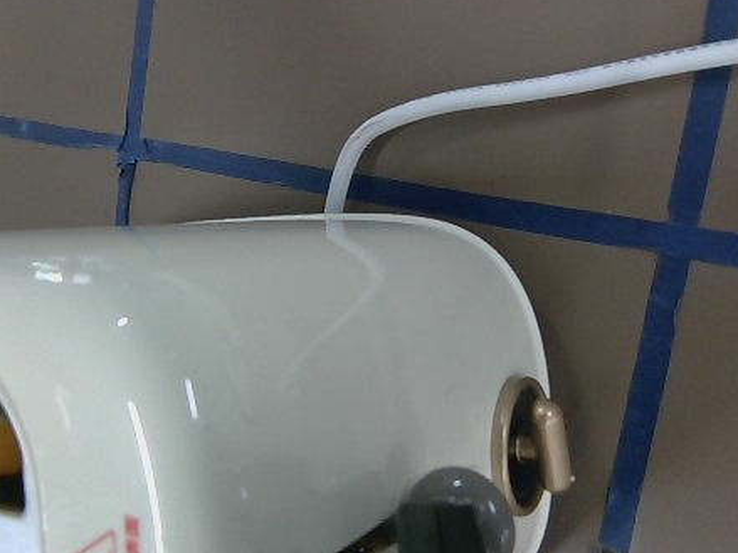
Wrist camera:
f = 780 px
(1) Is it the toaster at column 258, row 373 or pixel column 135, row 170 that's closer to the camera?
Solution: The closer one is the toaster at column 258, row 373.
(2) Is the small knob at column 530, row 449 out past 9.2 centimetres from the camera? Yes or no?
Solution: yes
